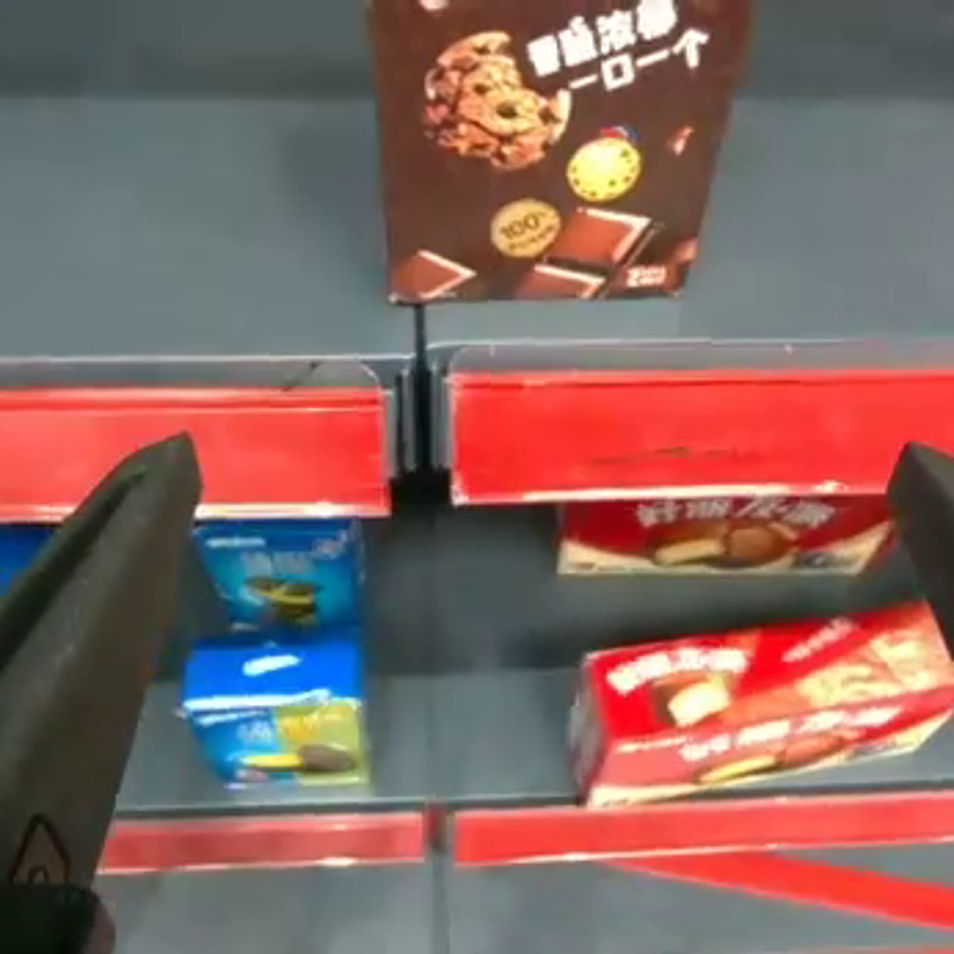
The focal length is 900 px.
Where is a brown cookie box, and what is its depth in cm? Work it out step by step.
Pixel: (555, 139)
Endpoints: (381, 153), (718, 153)
Size in the image = 718 - 381 = 337 px
Real size ≈ 9.6 cm
Distance from the camera = focal length · real size / size in the image = 900 · 9.6 / 337 = 25.6 cm
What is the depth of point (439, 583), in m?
0.69
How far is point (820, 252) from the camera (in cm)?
29.9
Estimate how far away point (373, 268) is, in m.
0.29
